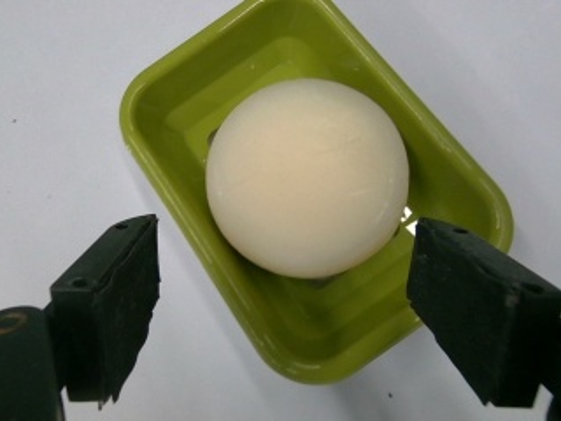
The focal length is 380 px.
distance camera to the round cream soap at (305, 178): 4.6 in
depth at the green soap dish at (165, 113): 6.1 in
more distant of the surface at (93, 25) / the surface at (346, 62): the surface at (93, 25)
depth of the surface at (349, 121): 4.8 in
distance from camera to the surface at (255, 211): 4.7 in
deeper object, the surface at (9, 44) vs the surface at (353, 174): the surface at (9, 44)
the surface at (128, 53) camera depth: 7.1 in
